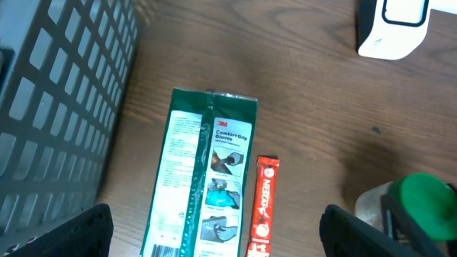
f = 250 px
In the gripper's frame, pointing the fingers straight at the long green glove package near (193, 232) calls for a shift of 29 millimeters left and 205 millimeters down.
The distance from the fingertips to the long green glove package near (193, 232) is 270 millimeters.
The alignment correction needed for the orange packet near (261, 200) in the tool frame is 69 millimeters right and 179 millimeters down.
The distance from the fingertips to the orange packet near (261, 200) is 285 millimeters.
